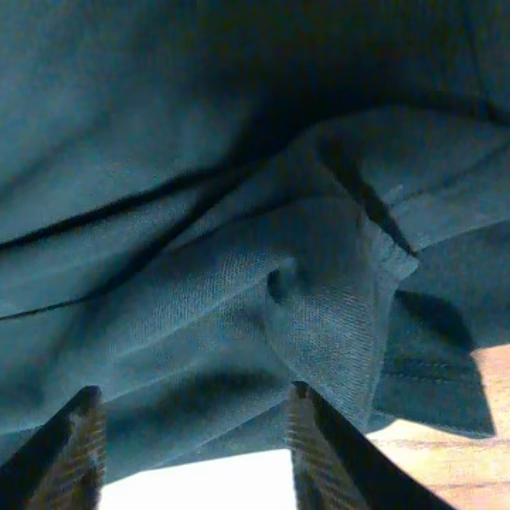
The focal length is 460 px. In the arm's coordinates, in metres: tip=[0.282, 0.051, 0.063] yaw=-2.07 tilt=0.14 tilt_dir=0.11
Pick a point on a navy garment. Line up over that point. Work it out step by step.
Navy garment: pixel (186, 204)
Where the gripper would land: (206, 319)
Offset right in the picture ≈ -0.008 m
Offset up in the picture ≈ 0.032 m
Picture right, in the arm's axes = (cos(yaw), sin(yaw)) = (cos(-2.07), sin(-2.07)) = (-0.479, -0.878)
Picture up, in the arm's axes = (-sin(yaw), cos(yaw)) = (0.878, -0.479)
Move = offset right · picture right + offset up · picture up = -0.008 · (-0.479, -0.878) + 0.032 · (0.878, -0.479) = (0.032, -0.008) m
Target = tip + move = (0.282, 0.051) + (0.032, -0.008) = (0.314, 0.043) m
Length of the move = √(0.032² + (-0.008)²) = 0.033 m
Lined up before the move (within 0.02 m)? 0.033 ≥ 0.02, so no
